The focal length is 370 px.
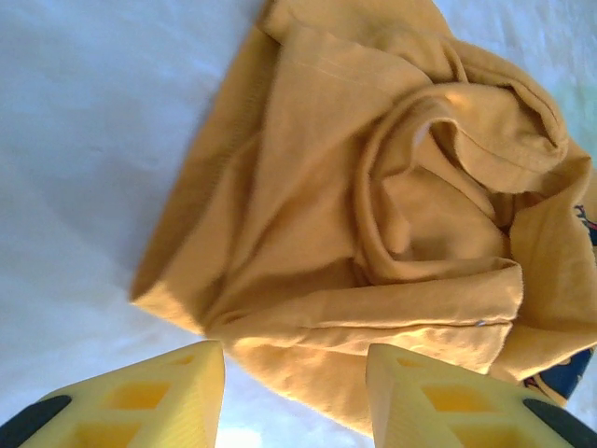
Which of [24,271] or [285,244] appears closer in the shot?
[24,271]

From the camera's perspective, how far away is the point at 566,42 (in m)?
0.39

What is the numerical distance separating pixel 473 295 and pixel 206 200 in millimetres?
125

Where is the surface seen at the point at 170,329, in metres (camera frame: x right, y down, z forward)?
(-0.051, 0.043, 0.152)

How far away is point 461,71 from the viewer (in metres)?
0.20

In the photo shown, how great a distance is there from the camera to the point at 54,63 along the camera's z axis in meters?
0.13

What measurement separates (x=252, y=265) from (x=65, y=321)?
0.07 meters

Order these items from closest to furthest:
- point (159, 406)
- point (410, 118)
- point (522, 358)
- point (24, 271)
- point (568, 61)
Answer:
point (159, 406) < point (24, 271) < point (410, 118) < point (522, 358) < point (568, 61)

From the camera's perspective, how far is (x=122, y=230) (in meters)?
0.14

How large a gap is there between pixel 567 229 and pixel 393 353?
194 mm

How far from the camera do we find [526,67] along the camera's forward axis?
0.34 m

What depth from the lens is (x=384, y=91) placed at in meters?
0.18

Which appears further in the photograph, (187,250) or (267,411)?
(267,411)

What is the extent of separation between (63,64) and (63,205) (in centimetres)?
5.2

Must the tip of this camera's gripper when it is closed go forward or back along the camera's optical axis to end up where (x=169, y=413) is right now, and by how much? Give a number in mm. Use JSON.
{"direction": "back", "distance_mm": 34}

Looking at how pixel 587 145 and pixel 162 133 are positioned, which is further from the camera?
pixel 587 145

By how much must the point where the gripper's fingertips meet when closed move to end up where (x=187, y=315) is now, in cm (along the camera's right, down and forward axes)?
(-4.3, 0.1, 5.4)

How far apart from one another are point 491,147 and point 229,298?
166mm

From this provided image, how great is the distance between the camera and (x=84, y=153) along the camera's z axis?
0.447ft

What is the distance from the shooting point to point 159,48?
0.501 feet

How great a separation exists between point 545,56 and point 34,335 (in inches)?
18.32

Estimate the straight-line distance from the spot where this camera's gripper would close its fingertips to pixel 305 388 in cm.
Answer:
7.6

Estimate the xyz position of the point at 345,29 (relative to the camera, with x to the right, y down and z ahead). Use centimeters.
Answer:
(3.0, -11.0, 20.3)

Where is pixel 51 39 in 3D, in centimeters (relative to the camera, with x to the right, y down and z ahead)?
(-8.7, -6.8, 13.1)

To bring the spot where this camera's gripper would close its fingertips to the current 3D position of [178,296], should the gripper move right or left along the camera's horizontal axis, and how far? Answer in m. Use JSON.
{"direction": "left", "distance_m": 0.046}

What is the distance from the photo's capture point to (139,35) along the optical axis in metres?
0.15

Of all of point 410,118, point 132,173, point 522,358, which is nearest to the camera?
point 132,173
